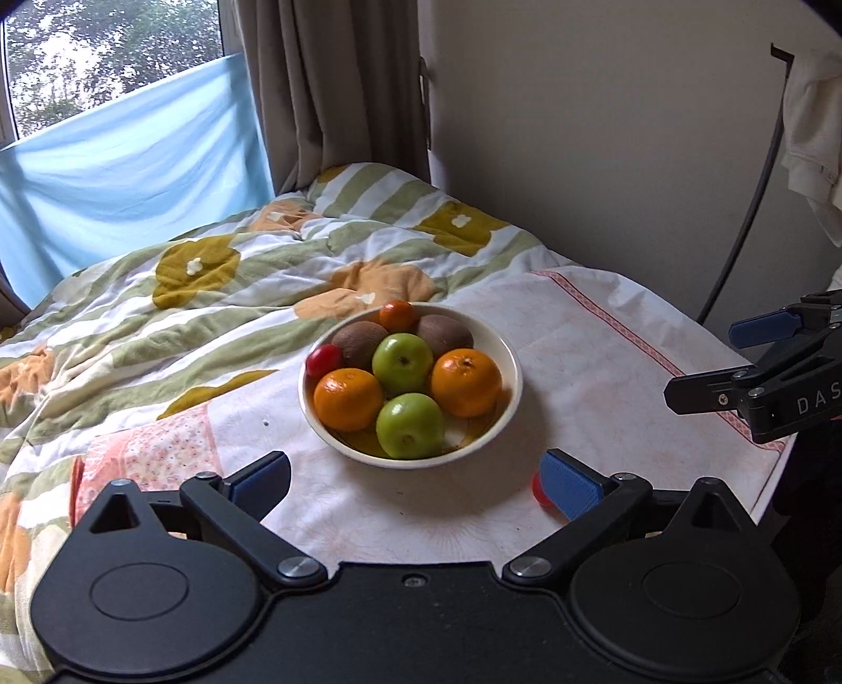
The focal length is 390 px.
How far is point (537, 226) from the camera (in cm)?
112.9
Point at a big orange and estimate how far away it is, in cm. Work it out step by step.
Position in the image: (349, 395)
Edges: (312, 399), (383, 399)
Apparent span = 383 - 312 = 71 px
Physical span: about 5.9 cm
Distance from the camera = focal length * physical span / apparent span = 390 * 5.9 / 71 = 32.4 cm
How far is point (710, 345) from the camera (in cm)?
34.6
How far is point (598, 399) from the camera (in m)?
0.362
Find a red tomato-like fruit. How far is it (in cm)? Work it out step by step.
Position in the image: (322, 359)
Edges: (305, 371), (341, 350)
Apparent span = sqrt((341 - 305)^2 + (371 - 350)^2) = 42 px
Physical span: about 3.8 cm
Distance from the camera = focal length * physical span / apparent span = 390 * 3.8 / 42 = 35.3 cm
